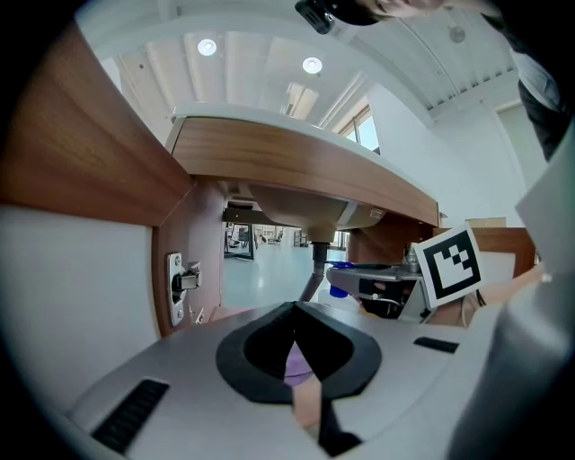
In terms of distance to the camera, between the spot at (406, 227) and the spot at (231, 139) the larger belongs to the spot at (406, 227).
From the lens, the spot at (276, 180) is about 125 millimeters away.
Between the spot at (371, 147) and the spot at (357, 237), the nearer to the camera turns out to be the spot at (357, 237).
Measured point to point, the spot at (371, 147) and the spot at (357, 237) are 3824 millimeters apart.
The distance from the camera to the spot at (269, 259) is 2033 millimeters.
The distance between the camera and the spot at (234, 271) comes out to 1192 millimeters.
